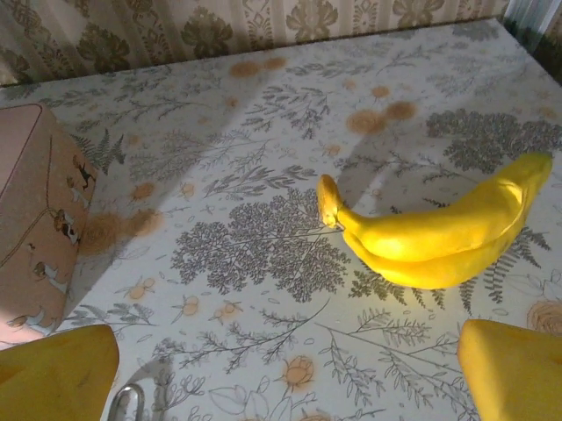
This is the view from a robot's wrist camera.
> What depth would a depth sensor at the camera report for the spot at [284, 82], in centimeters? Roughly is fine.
41
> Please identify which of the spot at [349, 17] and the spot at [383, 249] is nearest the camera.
spot at [383, 249]
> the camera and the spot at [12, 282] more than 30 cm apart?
No
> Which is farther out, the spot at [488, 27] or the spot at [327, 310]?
spot at [488, 27]
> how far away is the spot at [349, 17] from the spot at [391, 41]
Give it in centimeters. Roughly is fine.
6
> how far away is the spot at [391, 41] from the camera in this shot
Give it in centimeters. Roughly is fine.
45
